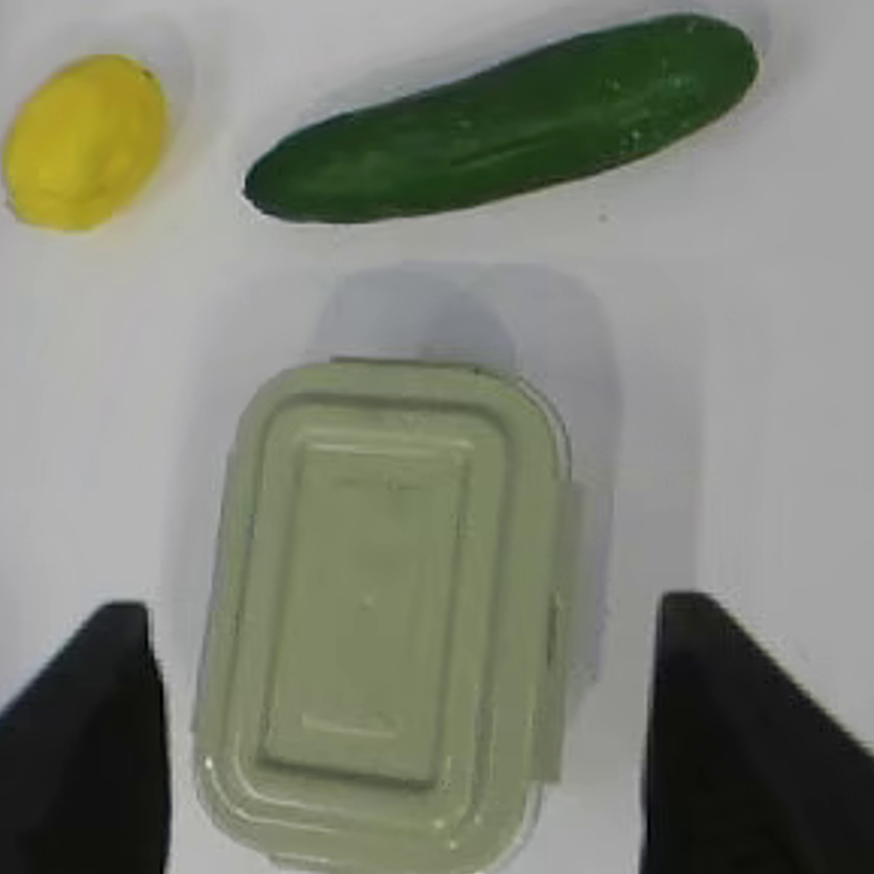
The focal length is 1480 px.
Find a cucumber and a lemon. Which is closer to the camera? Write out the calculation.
Cucumber: pixel (600, 101), depth: about 47.9 cm
Lemon: pixel (89, 137), depth: about 52.8 cm
Depths: 47.9 < 52.8
Closer: cucumber
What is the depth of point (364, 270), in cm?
51.7
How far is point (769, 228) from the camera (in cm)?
48.3
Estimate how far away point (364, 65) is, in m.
0.531
